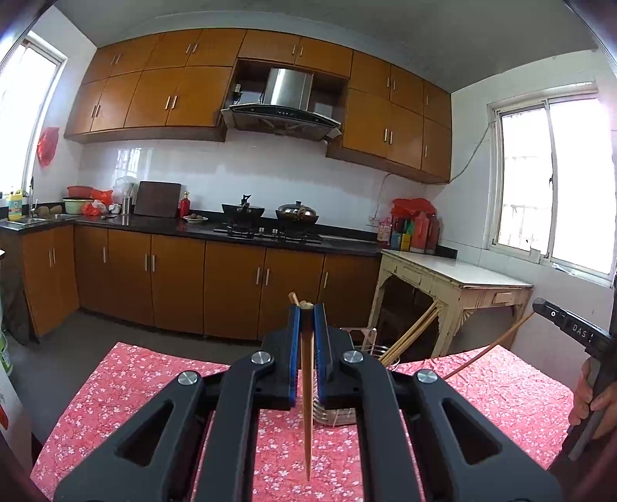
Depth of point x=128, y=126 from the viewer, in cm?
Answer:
about 121.0 centimetres
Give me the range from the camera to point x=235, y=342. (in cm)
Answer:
about 153.5 centimetres
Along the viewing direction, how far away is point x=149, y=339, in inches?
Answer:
about 49.8 inches
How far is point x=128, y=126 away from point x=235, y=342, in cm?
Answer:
about 179.4 centimetres
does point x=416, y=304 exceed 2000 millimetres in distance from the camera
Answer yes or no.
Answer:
no
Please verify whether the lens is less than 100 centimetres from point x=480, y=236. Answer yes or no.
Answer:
no
